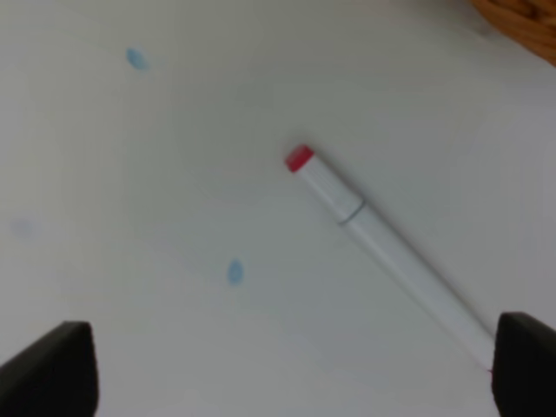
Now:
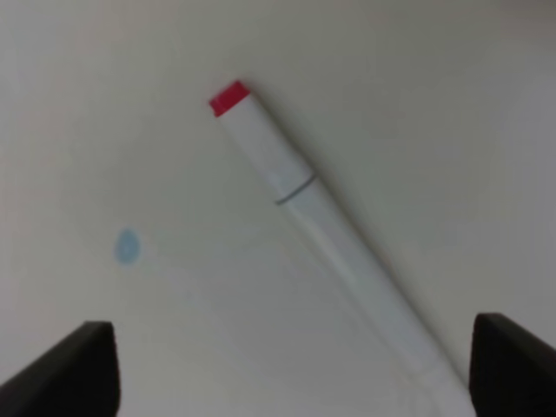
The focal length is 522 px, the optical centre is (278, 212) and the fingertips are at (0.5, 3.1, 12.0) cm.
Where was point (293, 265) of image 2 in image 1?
[357, 269]
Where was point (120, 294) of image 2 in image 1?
[229, 309]
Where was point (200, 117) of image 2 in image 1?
[278, 172]
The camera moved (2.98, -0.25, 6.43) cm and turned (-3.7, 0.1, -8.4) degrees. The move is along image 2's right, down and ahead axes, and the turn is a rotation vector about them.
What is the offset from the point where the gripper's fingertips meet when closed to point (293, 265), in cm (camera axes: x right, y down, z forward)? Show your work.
Same point in image 1: (357, 269)
Lens distortion: small
Without the rotation = (357, 269) rotated by (3.7, -0.1, 8.4) degrees = (349, 246)
Parallax in x = 349 − 293 = 56 px
Pixels from centre = 349 − 278 = 71 px
Depth = (focal length × move right − pixels from centre × move ahead) / parallax = (522 × 2.98 − 71 × 6.43) / 56 = (1555.56 − 456.53) / 56 = 1099.03 / 56 = 19.6 cm
Right of the camera = (x − centre x) × depth / focal length = (293 − 278) × 19.6 / 522 = 0.6 cm
Down from the camera = (y − centre y) × depth / focal length = (265 − 212) × 19.6 / 522 = 2.0 cm
Offset = (right, down, depth) − fingertips = (0.6, 2.0, 19.6) − (0.5, 3.1, 12.0) = (0.1, -1.1, 7.6) cm
Between the fingers? no
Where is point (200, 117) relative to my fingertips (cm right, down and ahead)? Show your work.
Same point in image 1: (278, 172)
Lens distortion: small
Without the rotation = (278, 172) rotated by (3.7, -0.1, 8.4) degrees = (285, 138)
Parallax in x = 285 − 200 = 85 px
Pixels from centre = 285 − 278 = 7 px
Depth = (focal length × move right − pixels from centre × move ahead) / parallax = (522 × 2.98 − 7 × 6.43) / 85 = (1555.56 − 45.01) / 85 = 1510.55 / 85 = 17.8 cm
Right of the camera = (x − centre x) × depth / focal length = (200 − 278) × 17.8 / 522 = -2.7 cm
Down from the camera = (y − centre y) × depth / focal length = (117 − 212) × 17.8 / 522 = -3.2 cm
Offset = (right, down, depth) − fingertips = (-2.7, -3.2, 17.8) − (0.5, 3.1, 12.0) = (-3.2, -6.3, 5.8) cm
Between the fingers? no
